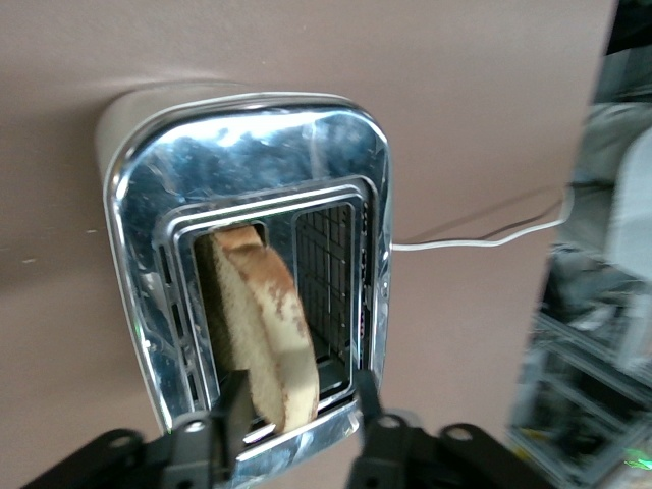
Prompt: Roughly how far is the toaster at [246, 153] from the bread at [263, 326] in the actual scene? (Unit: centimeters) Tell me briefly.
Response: About 7.9 cm, straight-line.

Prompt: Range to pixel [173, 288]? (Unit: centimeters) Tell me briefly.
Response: About 18.5 cm.

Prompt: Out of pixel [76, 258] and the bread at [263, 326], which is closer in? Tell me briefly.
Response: Should be the bread at [263, 326].

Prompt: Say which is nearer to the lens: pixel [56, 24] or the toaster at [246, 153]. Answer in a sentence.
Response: The toaster at [246, 153] is nearer the lens.

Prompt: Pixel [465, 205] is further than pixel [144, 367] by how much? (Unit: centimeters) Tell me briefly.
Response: Close to 35.0 cm.

